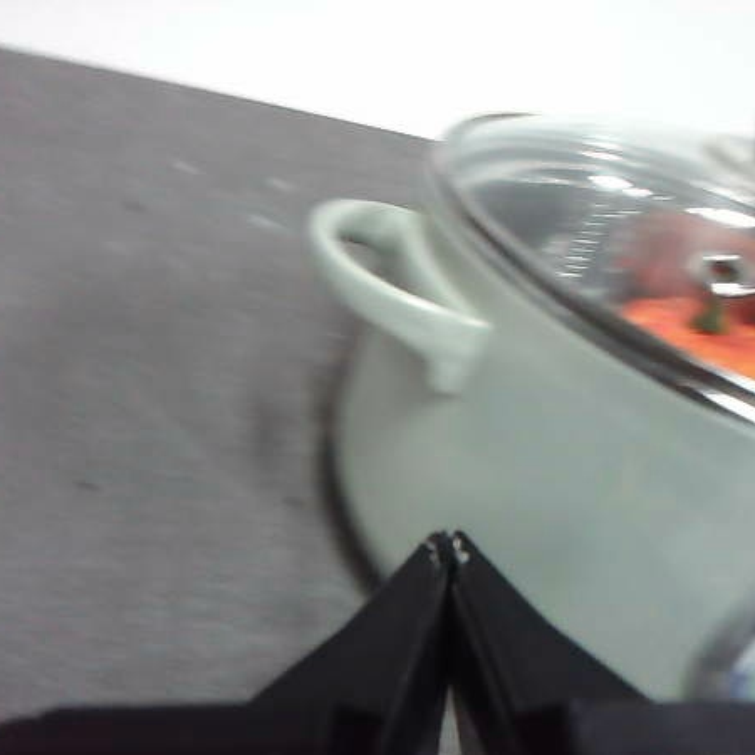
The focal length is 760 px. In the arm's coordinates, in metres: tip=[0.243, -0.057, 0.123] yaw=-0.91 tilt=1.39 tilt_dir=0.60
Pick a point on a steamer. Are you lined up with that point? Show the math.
Steamer: pixel (571, 487)
Going straight down, the gripper lands: below the image
Error right in the image ≈ 0.040 m
Error up in the image ≈ 0.059 m
Image right, in the arm's axes = (cos(yaw), sin(yaw)) = (cos(-0.91), sin(-0.91)) = (0.614, -0.790)
Image up, in the arm's axes = (-sin(yaw), cos(yaw)) = (0.790, 0.614)
Move = error right · image right + error up · image up = 0.040 · (0.614, -0.790) + 0.059 · (0.790, 0.614) = (0.071, 0.005) m
Goal = tip + move = (0.243, -0.057) + (0.071, 0.005) = (0.314, -0.052) m
Length of the move = √(0.071² + 0.005²) = 0.071 m
Lined up (within 0.02 m)? 0.071 ≥ 0.02, so no
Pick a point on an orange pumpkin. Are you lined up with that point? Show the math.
Orange pumpkin: pixel (723, 339)
Going straight down, the gripper lands: below the image
Error right in the image ≈ 0.113 m
Error up in the image ≈ 0.163 m
Image right, in the arm's axes = (cos(yaw), sin(yaw)) = (cos(-0.91), sin(-0.91)) = (0.614, -0.790)
Image up, in the arm's axes = (-sin(yaw), cos(yaw)) = (0.790, 0.614)
Move = error right · image right + error up · image up = 0.113 · (0.614, -0.790) + 0.163 · (0.790, 0.614) = (0.198, 0.011) m
Goal = tip + move = (0.243, -0.057) + (0.198, 0.011) = (0.441, -0.046) m
Length of the move = √(0.198² + 0.011²) = 0.198 m
Lined up (within 0.02 m)? 0.198 ≥ 0.02, so no
